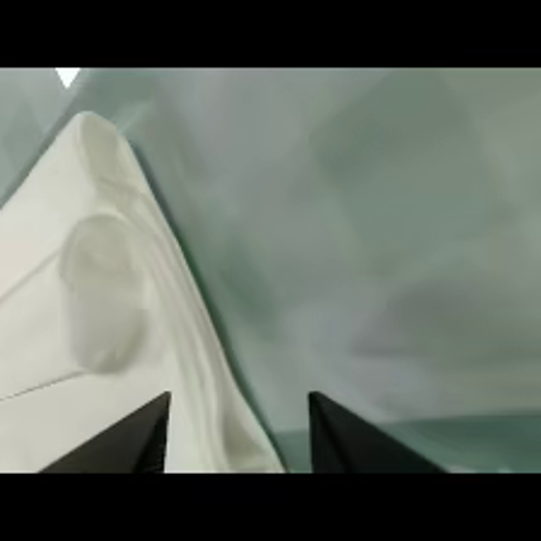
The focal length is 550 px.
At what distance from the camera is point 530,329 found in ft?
0.431

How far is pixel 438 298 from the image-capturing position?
0.145 metres

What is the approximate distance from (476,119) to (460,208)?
21 millimetres

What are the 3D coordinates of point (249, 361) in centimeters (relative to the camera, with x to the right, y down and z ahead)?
(0.6, 2.3, 20.9)

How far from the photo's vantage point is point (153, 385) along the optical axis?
22.9 centimetres

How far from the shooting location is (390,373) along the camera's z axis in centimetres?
16.5

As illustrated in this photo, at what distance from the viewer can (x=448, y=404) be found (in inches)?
6.13

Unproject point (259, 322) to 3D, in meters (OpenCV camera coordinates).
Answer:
(0.009, 0.008, 0.197)

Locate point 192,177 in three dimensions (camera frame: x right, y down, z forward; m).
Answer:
(-0.015, -0.043, 0.193)

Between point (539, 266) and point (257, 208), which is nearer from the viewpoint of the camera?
point (539, 266)

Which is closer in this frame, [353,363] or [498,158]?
[498,158]

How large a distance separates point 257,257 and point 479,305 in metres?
0.073

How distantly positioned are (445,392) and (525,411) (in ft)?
0.067

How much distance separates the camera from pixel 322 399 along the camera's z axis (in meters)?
0.184

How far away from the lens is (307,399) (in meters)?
0.192

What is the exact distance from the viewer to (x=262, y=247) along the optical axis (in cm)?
18.2

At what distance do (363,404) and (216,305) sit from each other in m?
0.067

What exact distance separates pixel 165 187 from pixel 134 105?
0.031 meters

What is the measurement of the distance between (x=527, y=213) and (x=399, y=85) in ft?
0.136

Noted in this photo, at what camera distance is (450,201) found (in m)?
0.133
